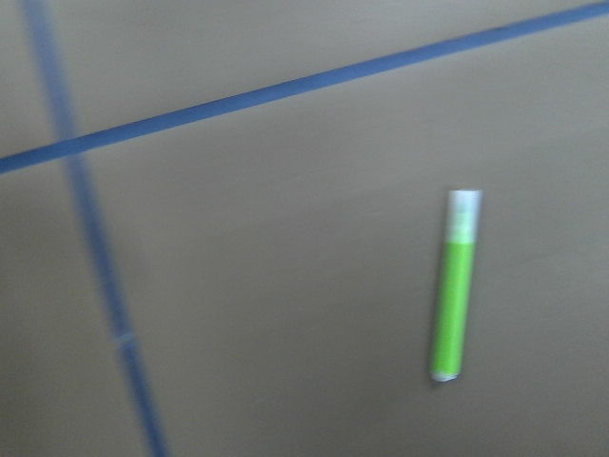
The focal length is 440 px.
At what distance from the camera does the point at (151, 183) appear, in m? about 0.296 m
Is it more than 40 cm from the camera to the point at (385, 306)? nope
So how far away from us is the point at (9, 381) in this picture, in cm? about 30.3 cm
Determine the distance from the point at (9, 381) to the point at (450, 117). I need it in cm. about 35.4 cm
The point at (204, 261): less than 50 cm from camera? yep
